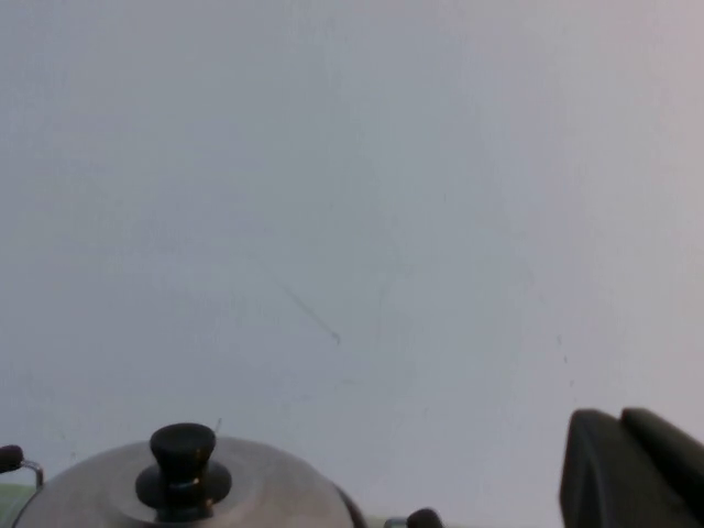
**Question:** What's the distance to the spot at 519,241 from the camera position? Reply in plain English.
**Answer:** It's about 58.0 centimetres away.

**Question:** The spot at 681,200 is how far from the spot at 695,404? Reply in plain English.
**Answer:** It comes to 19.9 centimetres.

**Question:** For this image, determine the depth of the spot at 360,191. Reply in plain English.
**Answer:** I'd say 57.1 centimetres.

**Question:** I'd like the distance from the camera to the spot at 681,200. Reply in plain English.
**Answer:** Estimated at 56.6 centimetres.

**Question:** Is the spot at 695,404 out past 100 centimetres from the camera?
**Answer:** No.

